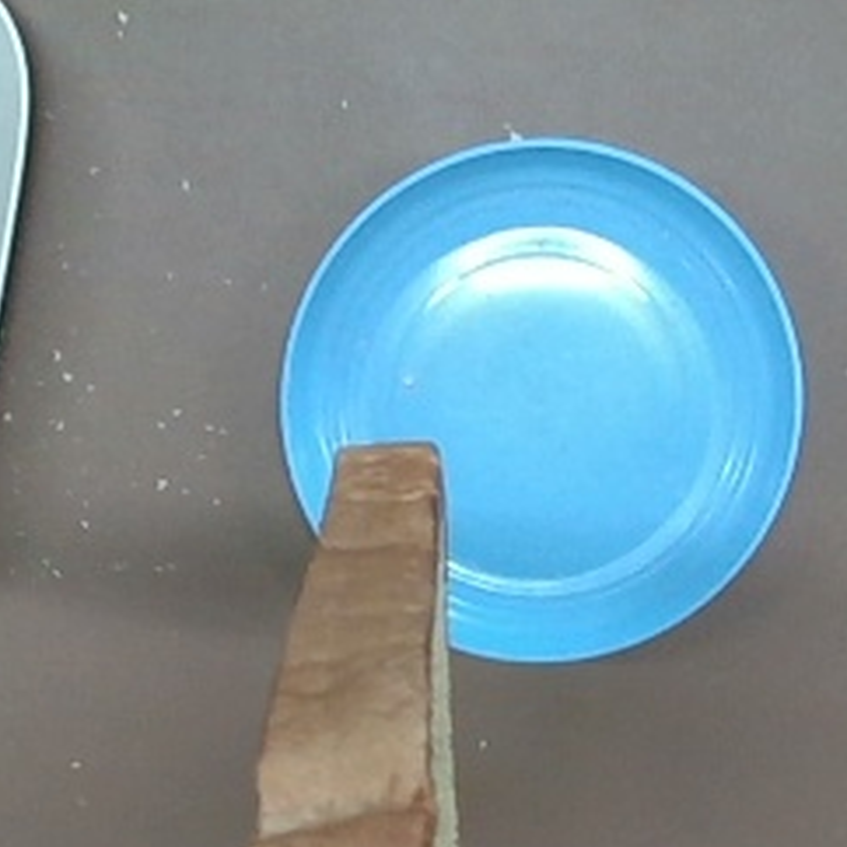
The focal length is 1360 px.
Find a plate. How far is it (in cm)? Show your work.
Position in the image: (544, 309)
Opposite edges: (354, 225), (744, 561)
Apparent size = sqrt((744 - 354)**2 + (561 - 225)**2) = 515 px
Actual size ~ 19.6 cm
Distance = focal length * actual size / apparent size = 1360 * 19.6 / 515 = 51.8 cm
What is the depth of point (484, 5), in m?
0.505
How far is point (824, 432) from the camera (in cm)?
54.1
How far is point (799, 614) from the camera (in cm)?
55.8
